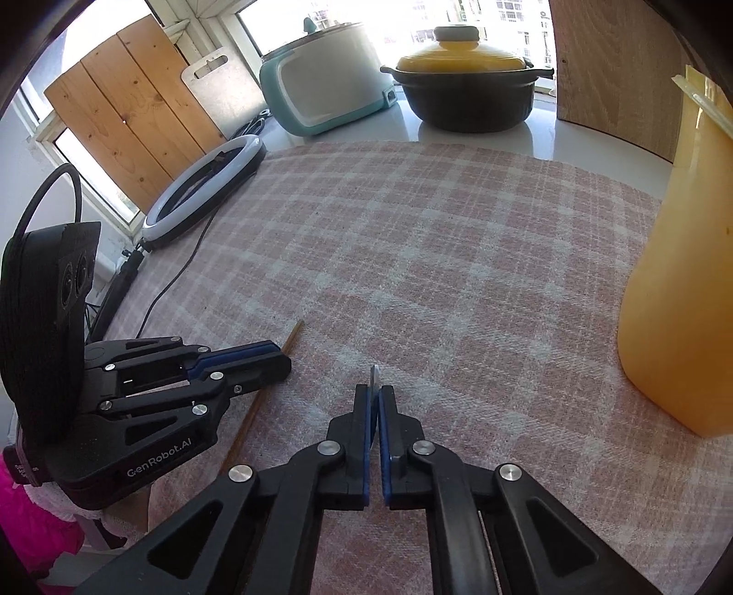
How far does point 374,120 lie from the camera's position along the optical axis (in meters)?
0.314

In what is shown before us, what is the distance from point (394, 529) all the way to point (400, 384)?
0.077 meters

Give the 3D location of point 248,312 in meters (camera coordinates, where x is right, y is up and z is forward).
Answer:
(-0.092, 0.004, 0.203)

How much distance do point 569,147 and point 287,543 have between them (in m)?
0.349

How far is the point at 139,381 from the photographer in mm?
120

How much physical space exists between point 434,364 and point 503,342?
0.129ft

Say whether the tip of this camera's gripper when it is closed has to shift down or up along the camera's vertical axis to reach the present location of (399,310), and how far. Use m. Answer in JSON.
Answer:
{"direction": "up", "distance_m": 0.041}

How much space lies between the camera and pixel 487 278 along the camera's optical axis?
15.6 cm

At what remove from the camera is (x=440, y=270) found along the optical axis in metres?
0.169

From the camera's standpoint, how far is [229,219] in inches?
11.41

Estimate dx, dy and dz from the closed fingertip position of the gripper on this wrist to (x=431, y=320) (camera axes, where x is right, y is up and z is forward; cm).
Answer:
(3.4, 3.5, 2.6)

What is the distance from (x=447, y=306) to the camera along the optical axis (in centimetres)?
15.6

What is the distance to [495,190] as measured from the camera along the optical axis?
0.613 ft

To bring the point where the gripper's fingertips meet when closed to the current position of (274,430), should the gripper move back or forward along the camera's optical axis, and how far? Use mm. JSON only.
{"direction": "forward", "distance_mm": 23}

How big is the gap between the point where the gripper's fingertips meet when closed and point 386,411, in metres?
0.029

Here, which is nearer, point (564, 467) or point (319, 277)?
point (564, 467)

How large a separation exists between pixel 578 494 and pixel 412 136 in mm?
341

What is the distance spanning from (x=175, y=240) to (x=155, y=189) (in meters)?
0.208

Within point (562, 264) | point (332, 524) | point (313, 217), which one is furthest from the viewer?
point (313, 217)

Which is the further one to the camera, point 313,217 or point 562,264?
point 313,217

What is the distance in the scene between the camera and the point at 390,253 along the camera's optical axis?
0.186 m

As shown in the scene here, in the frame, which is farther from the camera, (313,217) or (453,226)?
(313,217)

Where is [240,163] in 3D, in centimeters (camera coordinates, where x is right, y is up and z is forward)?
(-17.6, 21.3, 31.6)

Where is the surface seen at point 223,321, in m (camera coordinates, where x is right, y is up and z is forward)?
(-0.119, -0.002, 0.209)

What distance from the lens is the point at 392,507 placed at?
0.217ft

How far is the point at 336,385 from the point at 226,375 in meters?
0.061

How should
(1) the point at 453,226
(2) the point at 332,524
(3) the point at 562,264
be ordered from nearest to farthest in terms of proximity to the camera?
1. (2) the point at 332,524
2. (3) the point at 562,264
3. (1) the point at 453,226
